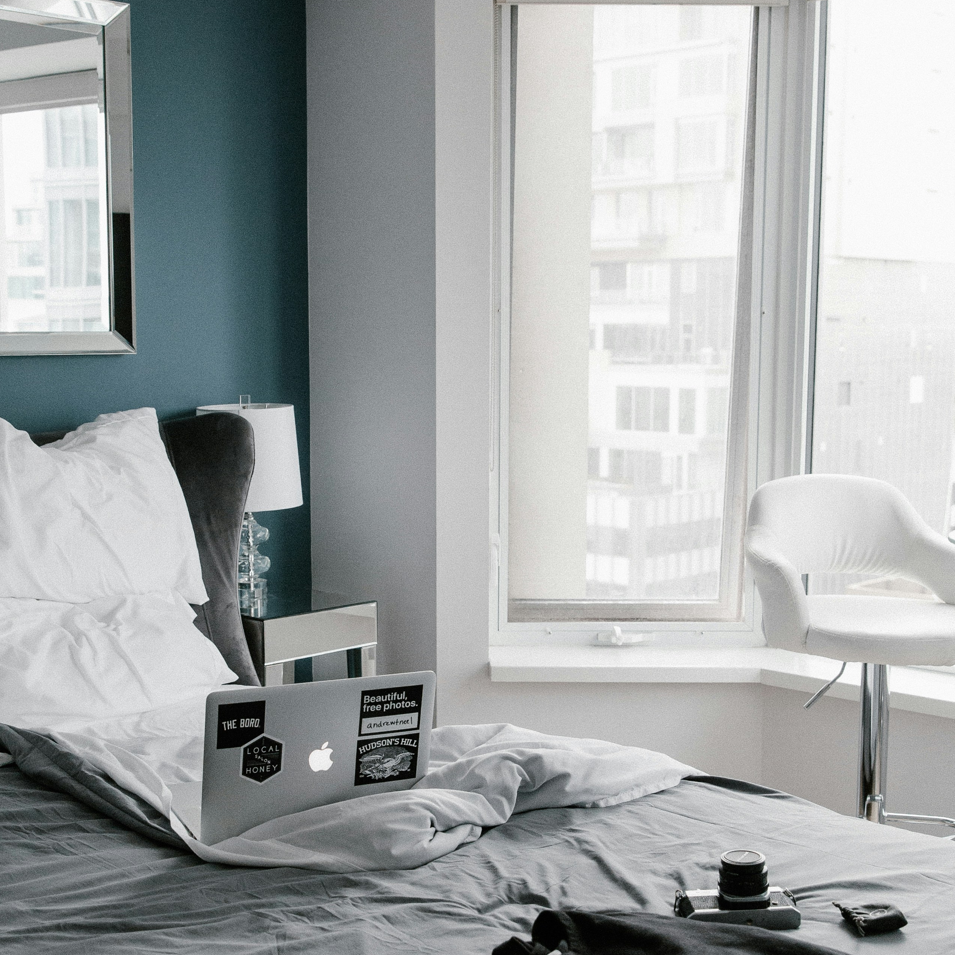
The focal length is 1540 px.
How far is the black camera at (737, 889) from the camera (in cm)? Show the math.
Edge pixels: (674, 898), (800, 914)
Real size ~ 17.5 cm
Apparent size = sqrt((800 - 674)**2 + (914 - 898)**2) = 127 px
Depth = focal length * real size / apparent size = 1540 * 17.5 / 127 = 212.2 cm
